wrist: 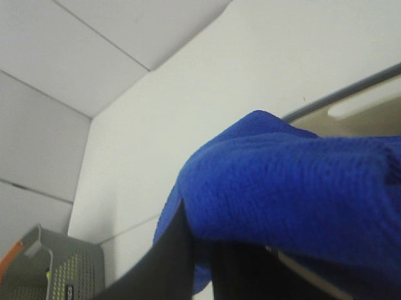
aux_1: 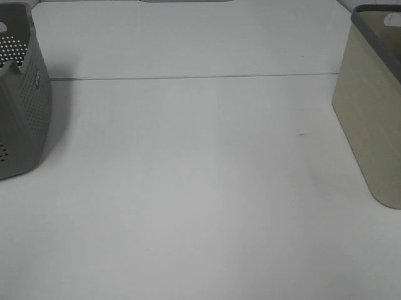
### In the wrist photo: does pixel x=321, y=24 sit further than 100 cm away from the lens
No.

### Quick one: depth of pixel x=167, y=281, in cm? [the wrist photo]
6.6

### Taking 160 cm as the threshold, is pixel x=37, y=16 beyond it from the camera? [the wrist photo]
No.

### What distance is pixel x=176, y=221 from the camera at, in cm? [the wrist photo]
9.6

